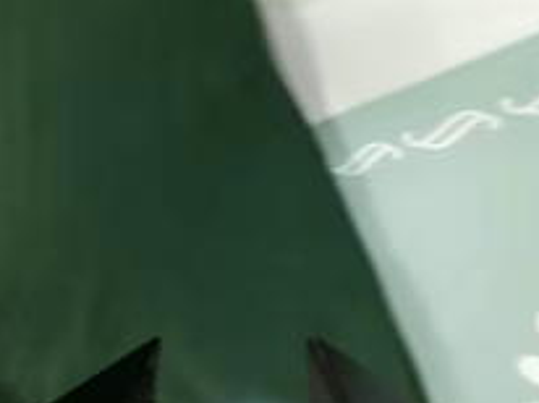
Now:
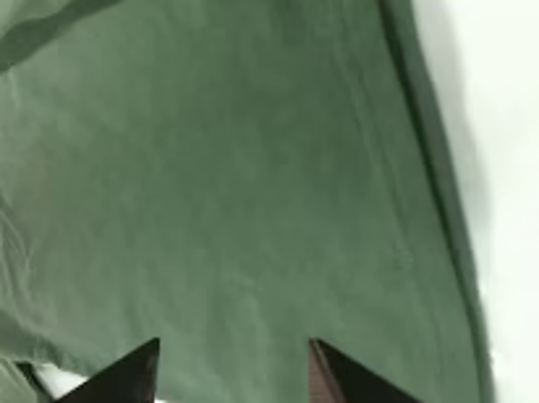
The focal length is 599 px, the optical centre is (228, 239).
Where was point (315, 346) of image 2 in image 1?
on the gripper
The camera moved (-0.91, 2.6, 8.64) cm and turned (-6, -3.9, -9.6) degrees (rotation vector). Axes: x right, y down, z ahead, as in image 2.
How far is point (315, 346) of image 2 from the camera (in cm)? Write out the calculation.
Same point in image 1: it moves with the camera, so can't triangulate
Depth ≈ 18.7 cm
